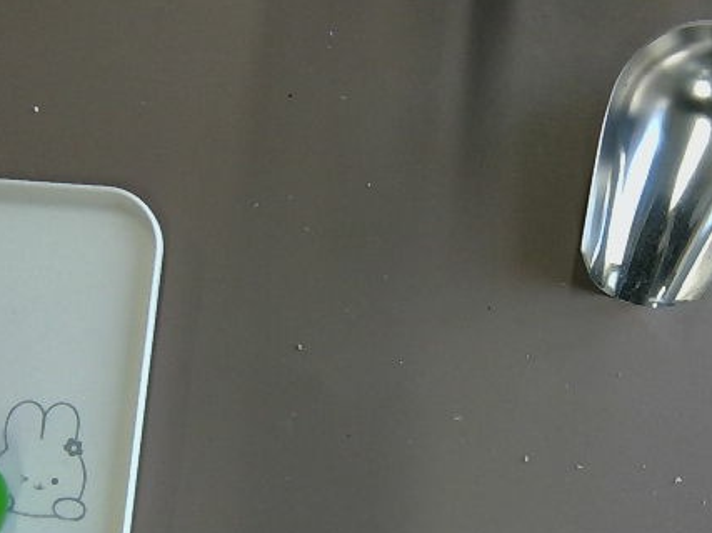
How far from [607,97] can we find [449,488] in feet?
0.78

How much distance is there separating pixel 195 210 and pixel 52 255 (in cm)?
8.5

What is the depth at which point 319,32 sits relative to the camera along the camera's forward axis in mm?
459

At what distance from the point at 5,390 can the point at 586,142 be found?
1.162 ft

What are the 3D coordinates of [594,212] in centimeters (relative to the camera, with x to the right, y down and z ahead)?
(12.5, -2.9, 39.7)

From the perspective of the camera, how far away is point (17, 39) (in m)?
0.48

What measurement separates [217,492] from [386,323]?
13.0cm

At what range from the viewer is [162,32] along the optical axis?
471 millimetres

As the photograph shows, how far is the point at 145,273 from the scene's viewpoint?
1.464 ft

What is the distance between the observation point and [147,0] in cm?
47.5

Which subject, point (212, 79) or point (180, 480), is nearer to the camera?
point (180, 480)

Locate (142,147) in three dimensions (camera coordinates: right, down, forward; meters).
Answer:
(-0.123, -0.069, 0.461)

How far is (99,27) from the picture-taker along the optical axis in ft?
1.56

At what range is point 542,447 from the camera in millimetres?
405

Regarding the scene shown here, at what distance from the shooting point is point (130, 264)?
449 millimetres

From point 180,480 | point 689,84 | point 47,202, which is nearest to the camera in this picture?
point 689,84

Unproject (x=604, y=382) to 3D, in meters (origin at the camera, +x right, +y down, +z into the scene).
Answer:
(0.135, 0.063, 0.407)

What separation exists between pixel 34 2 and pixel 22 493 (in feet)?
0.94

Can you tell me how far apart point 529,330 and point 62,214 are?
0.27m

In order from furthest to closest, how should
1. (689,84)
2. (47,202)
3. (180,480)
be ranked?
(47,202) → (180,480) → (689,84)

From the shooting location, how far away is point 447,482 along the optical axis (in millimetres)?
409

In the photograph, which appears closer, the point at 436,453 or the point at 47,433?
the point at 436,453

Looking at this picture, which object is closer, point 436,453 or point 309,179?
point 436,453
